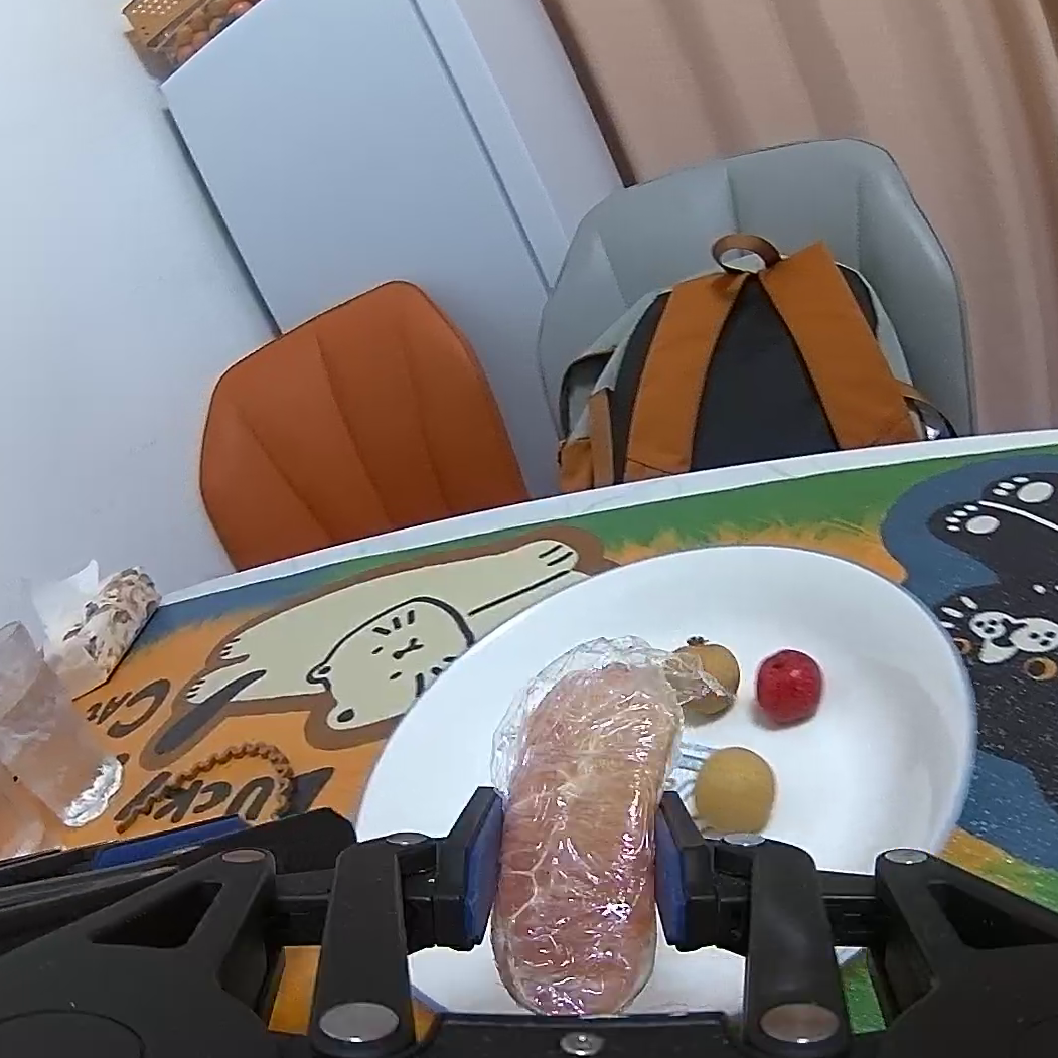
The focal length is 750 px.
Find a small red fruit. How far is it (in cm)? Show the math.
Pixel: (788, 687)
Opposite edges: (790, 649), (790, 727)
Apparent size = 727 - 649 = 78 px
Actual size ≈ 2.7 cm
Depth = focal length * actual size / apparent size = 750 * 2.7 / 78 = 26.0 cm
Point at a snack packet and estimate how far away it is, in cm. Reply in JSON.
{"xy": [107, 616], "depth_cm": 61.2}
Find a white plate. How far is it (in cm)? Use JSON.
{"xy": [881, 624], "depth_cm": 24.2}
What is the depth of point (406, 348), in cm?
101.2
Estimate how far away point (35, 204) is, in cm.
75.0
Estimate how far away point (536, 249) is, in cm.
97.5
